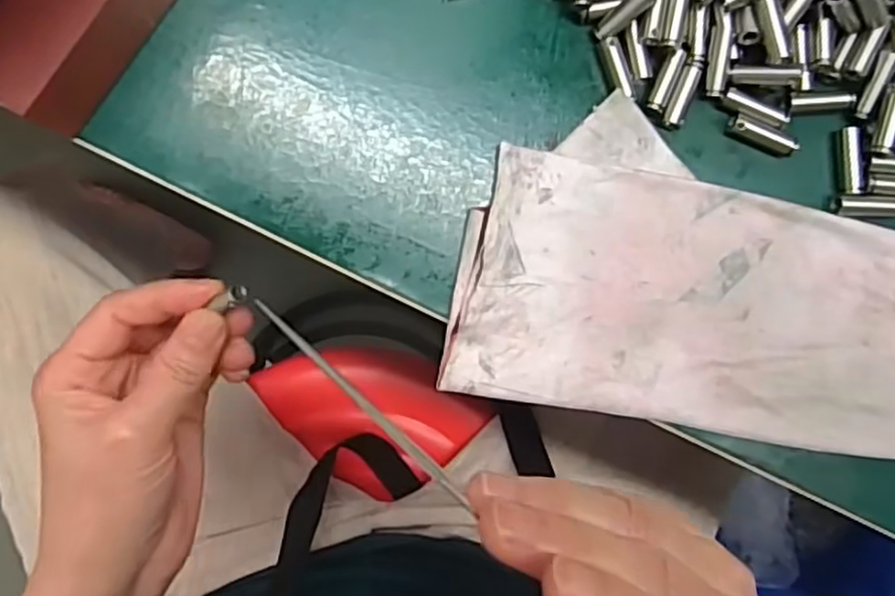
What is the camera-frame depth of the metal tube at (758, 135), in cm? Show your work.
Edges: (727, 127), (798, 149)
Physical span across the view ≈ 2.7 cm
Span in the image = √((798 − 727)² + (149 − 127)²) = 74 px
Focal length ≈ 710 px
Distance from the camera = focal length × physical span ÷ span in the image = 710 × 2.7 ÷ 74 = 25.9 cm
